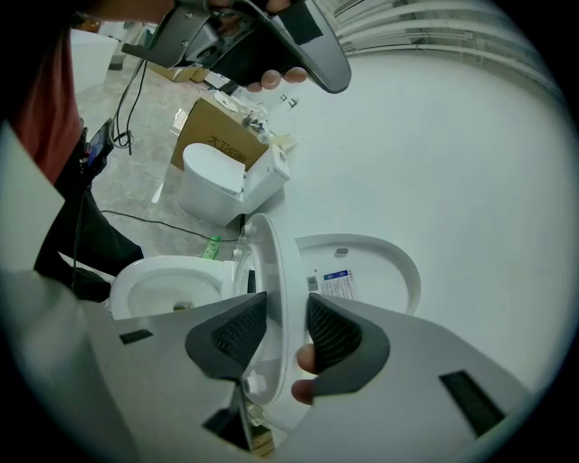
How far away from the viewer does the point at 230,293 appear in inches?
17.57

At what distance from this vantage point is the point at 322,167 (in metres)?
0.76

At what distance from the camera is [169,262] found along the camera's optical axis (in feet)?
1.30

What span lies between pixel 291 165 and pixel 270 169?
342 millimetres

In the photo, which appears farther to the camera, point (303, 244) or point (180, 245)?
point (180, 245)

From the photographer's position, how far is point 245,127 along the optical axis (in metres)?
0.85

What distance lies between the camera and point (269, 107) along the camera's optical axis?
2.58 meters

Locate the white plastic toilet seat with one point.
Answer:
[272, 254]

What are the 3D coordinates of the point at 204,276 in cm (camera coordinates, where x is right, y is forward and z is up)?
(-34.7, 48.9, -19.8)

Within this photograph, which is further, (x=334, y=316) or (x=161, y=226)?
(x=161, y=226)

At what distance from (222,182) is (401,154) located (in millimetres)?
941

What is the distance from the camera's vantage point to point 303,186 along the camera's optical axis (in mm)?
820

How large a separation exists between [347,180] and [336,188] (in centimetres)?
6.9

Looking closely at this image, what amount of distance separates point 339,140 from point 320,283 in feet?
2.71

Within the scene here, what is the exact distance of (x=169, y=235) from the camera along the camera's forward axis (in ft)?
2.41

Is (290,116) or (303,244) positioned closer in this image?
(303,244)

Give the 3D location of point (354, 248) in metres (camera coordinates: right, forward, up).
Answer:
(0.210, 0.412, -0.065)

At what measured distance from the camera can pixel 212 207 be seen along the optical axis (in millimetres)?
883
